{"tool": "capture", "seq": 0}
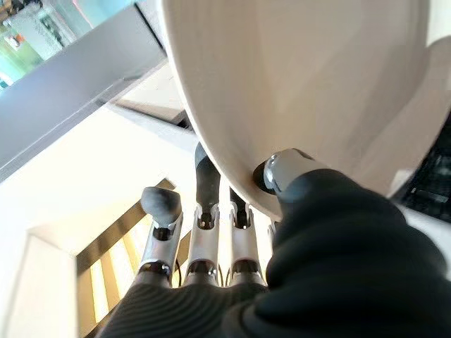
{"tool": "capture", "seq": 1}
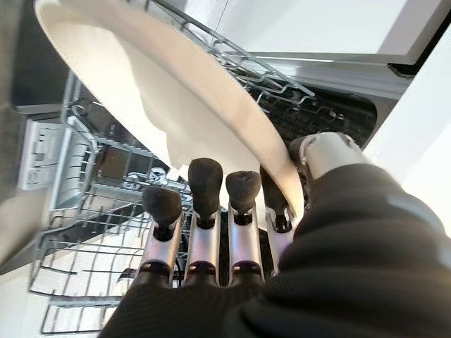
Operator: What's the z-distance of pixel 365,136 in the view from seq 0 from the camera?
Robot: That's 16.0 centimeters.
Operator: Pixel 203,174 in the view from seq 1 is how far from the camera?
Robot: Around 8.8 centimeters.
